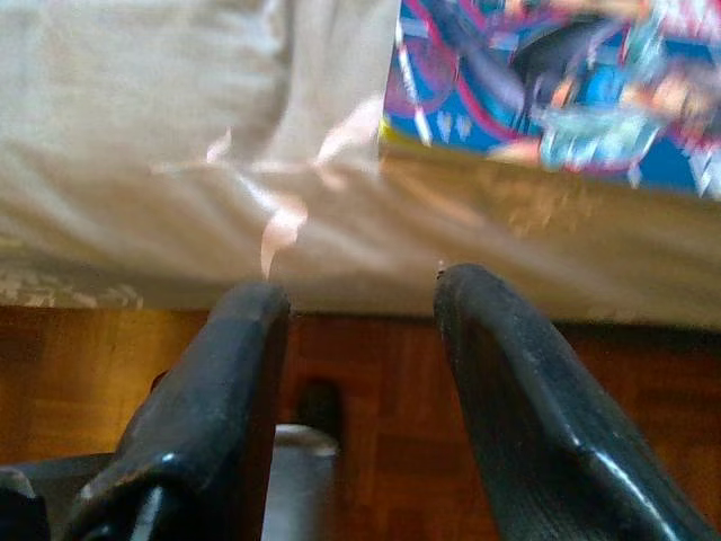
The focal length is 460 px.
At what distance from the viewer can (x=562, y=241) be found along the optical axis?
0.892 feet

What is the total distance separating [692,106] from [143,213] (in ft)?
1.100

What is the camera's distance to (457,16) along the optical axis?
0.867ft

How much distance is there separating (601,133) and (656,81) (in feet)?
0.160

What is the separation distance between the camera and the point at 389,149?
0.857 ft

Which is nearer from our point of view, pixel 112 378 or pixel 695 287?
pixel 695 287

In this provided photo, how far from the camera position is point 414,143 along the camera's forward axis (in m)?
0.260

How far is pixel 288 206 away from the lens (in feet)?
0.885

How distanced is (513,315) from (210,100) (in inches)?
9.70

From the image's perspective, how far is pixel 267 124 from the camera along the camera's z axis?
26.6cm

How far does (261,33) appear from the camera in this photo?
268 mm

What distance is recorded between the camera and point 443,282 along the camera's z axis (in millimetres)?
98

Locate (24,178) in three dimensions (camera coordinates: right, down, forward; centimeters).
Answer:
(-20.0, -5.4, 27.2)

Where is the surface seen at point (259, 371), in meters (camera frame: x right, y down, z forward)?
(-0.014, 0.015, 0.067)

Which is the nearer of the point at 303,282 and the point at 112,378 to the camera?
the point at 303,282

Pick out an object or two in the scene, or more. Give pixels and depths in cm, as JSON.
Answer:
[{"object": "book", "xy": [541, 96], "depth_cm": 26.0}]

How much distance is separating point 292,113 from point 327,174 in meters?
0.042
